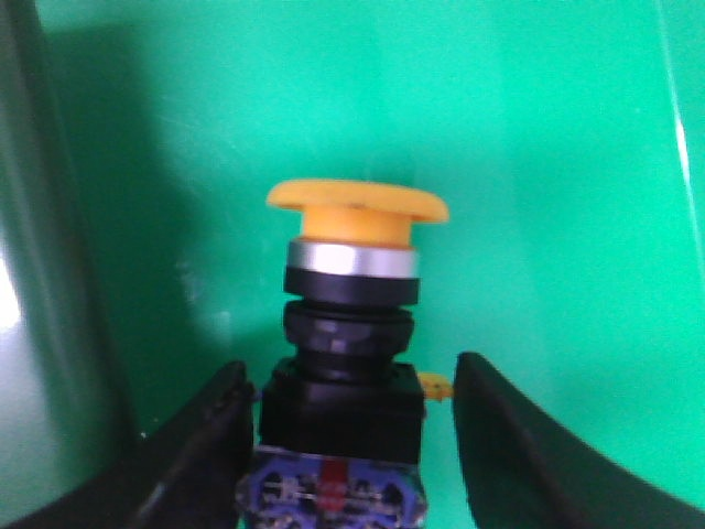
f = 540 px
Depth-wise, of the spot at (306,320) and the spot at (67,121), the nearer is the spot at (306,320).
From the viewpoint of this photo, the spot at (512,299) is 161 mm away.
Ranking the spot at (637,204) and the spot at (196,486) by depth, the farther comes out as the spot at (637,204).
